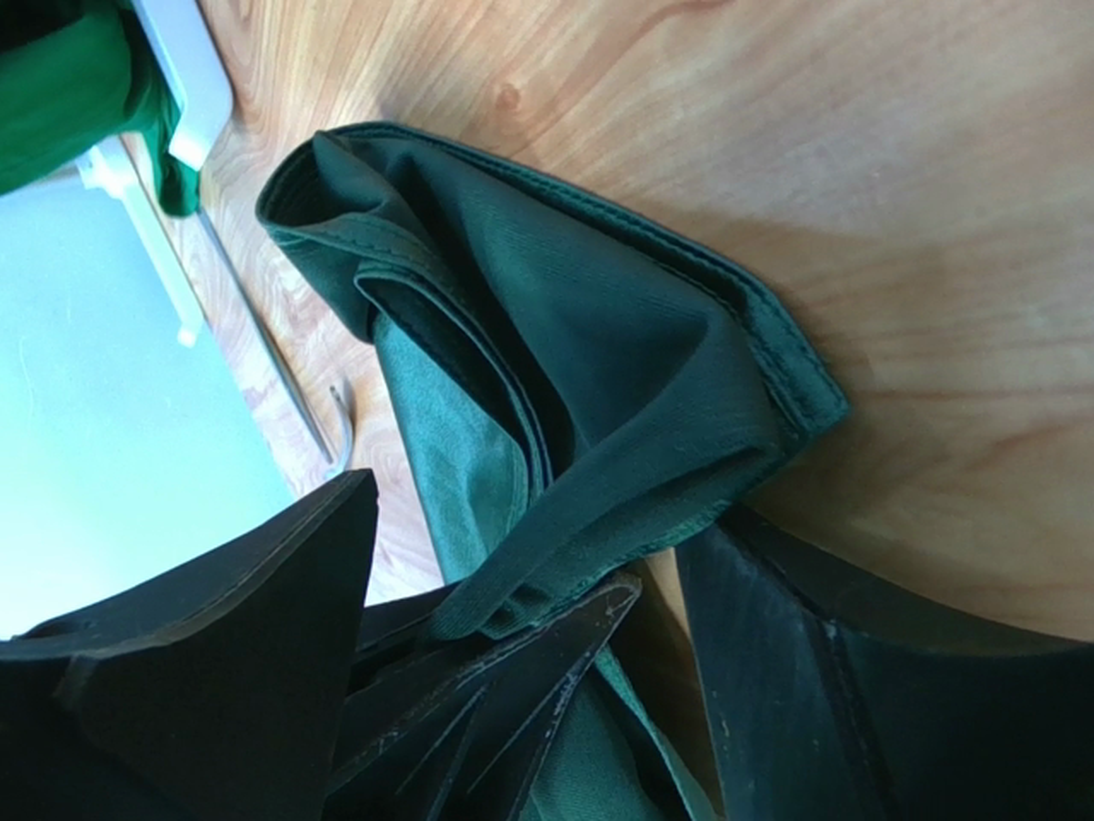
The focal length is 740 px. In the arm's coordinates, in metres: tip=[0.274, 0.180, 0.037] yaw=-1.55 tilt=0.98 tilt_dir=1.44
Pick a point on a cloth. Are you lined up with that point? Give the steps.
Cloth: at (614, 389)
Going straight down, the gripper lands at: (579, 463)
Gap right in the image ~ 0.009 m
Gap up in the image ~ 0.028 m
Image right, in the arm's axes = (cos(yaw), sin(yaw)) = (cos(-1.55), sin(-1.55)) = (0.021, -1.000)
Image up, in the arm's axes = (-sin(yaw), cos(yaw)) = (1.000, 0.021)
Move = gap right * image right + gap up * image up = 0.009 * (0.021, -1.000) + 0.028 * (1.000, 0.021) = (0.028, -0.008) m
New position = tip + move = (0.274, 0.180) + (0.028, -0.008) = (0.302, 0.172) m
Distance to move = sqrt(0.028**2 + (-0.008)**2) = 0.029 m
Lined up (within 0.02 m)? 0.029 >= 0.02, so no
